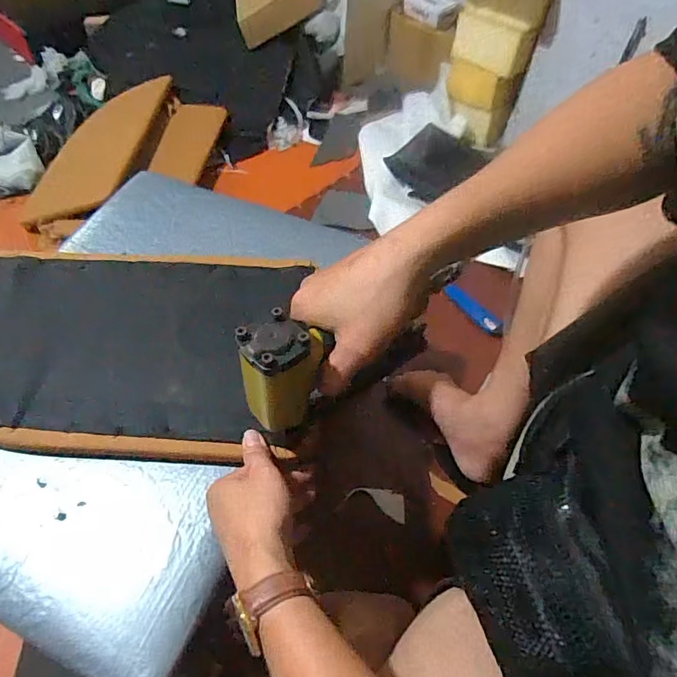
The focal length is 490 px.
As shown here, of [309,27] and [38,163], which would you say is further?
[309,27]

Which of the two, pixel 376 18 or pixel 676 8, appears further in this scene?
pixel 376 18

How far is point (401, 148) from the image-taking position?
1105mm

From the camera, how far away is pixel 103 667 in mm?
336

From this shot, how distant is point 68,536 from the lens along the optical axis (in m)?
0.387

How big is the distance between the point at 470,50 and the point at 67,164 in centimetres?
88.1

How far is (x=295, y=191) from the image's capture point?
1.117 m

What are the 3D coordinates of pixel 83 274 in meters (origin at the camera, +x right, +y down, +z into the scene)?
(-0.290, -0.071, 0.531)

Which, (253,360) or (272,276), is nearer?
(253,360)

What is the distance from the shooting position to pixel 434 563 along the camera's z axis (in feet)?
2.115

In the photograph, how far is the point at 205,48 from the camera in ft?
4.152

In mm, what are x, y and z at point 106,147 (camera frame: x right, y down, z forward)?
(-531, -427, 1103)

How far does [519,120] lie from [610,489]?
1056mm

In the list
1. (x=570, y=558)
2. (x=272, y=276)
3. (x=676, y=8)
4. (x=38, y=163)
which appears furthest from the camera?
(x=38, y=163)

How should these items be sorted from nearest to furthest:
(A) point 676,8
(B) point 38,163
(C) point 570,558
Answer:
(C) point 570,558 → (A) point 676,8 → (B) point 38,163

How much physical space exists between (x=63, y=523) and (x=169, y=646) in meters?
0.144

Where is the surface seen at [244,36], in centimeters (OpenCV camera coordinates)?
(-23.9, -72.3, 126.2)

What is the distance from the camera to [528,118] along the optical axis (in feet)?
3.791

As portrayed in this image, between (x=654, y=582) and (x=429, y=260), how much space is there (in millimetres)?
224

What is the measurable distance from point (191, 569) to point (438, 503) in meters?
0.419

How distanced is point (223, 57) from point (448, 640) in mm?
1334

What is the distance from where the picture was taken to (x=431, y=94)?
124.7cm

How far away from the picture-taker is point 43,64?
1341mm
